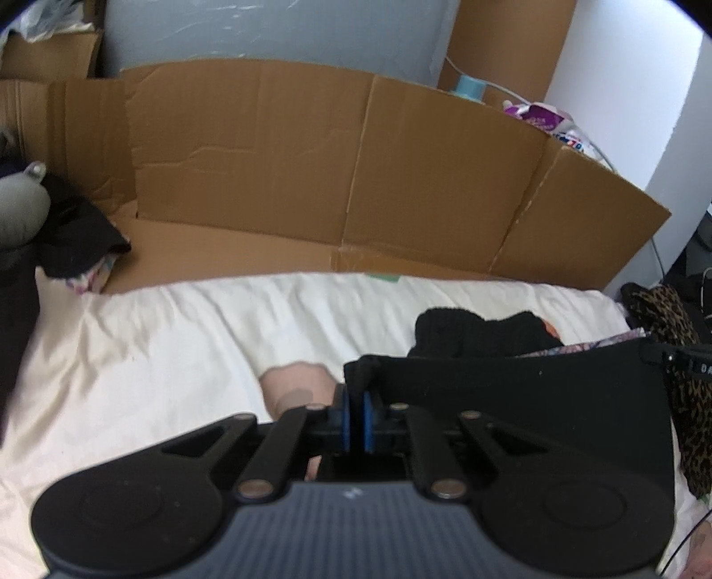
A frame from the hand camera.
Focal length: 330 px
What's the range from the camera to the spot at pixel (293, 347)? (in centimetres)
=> Close to 27.0 cm.
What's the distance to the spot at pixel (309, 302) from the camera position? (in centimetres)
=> 30.5 cm.
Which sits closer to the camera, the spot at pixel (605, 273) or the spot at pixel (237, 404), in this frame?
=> The spot at pixel (237, 404).
